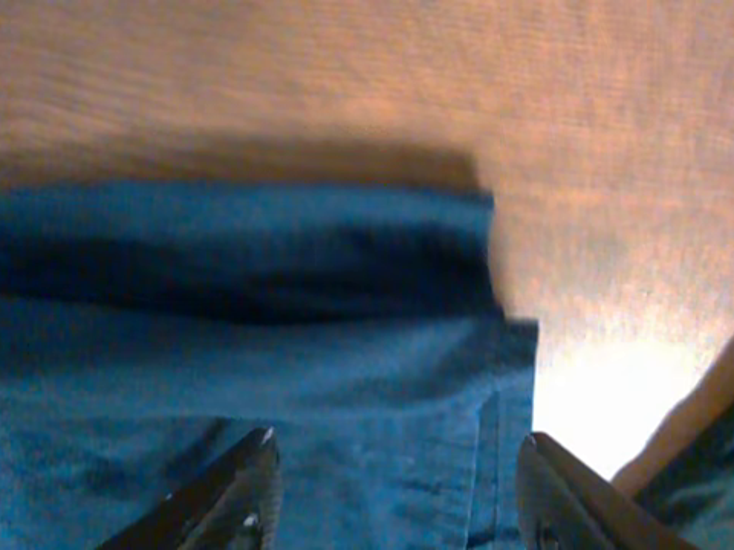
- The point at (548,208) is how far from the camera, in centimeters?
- 18.4 centimeters
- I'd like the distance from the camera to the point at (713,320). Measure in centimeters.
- 18.1 centimeters
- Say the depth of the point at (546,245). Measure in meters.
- 0.187 meters
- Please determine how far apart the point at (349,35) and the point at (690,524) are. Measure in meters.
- 0.226 meters
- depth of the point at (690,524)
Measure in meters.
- 0.181 meters
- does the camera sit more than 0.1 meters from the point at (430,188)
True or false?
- True
